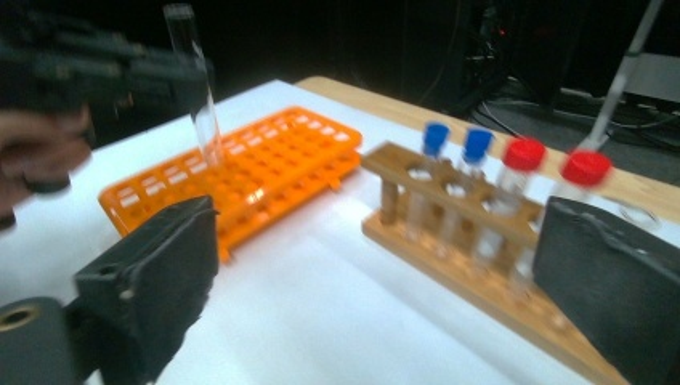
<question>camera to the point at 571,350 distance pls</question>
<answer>around 21.7 cm</answer>
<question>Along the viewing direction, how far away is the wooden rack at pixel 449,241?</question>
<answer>around 27.1 cm</answer>
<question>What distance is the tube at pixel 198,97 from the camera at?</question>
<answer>around 20.2 cm</answer>
